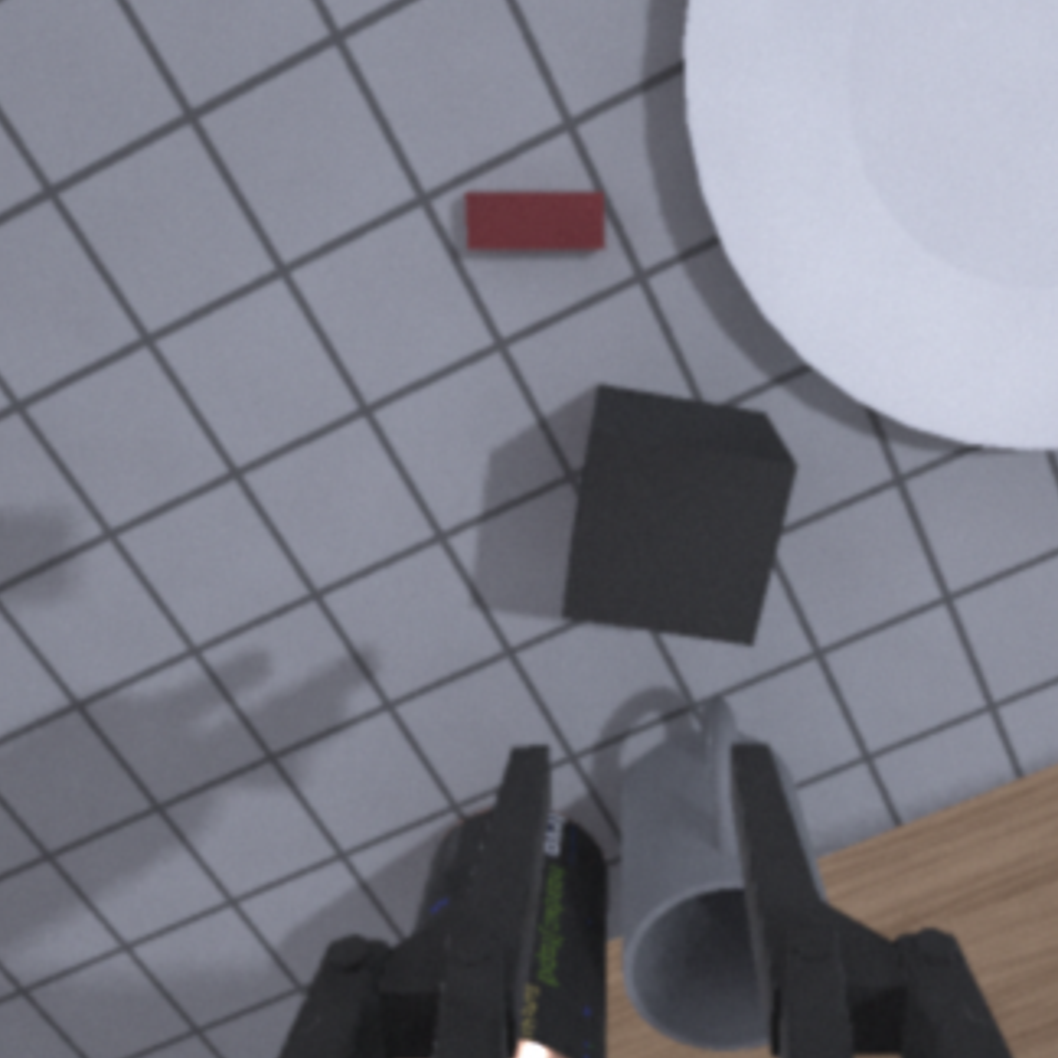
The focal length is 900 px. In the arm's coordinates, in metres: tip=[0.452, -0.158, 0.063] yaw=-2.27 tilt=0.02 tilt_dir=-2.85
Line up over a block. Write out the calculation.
Block: pixel (677, 517)
Going straight down, the gripper lands at: (630, 520)
Gap right in the image ≈ 0.014 m
Gap up in the image ≈ 0.000 m
Image right, in the arm's axes = (cos(yaw), sin(yaw)) = (cos(-2.27), sin(-2.27)) = (-0.644, -0.765)
Image up, in the arm's axes = (-sin(yaw), cos(yaw)) = (0.765, -0.644)
Move = gap right × image right + gap up × image up = 0.014 × (-0.644, -0.765) + 0.000 × (0.765, -0.644) = (-0.009, -0.011) m
Target = tip + move = (0.452, -0.158) + (-0.009, -0.011) = (0.443, -0.169) m
Length of the move = √((-0.009)² + (-0.011)²) = 0.014 m
Already lined up (within 0.02 m)? 0.014 < 0.02, so yes
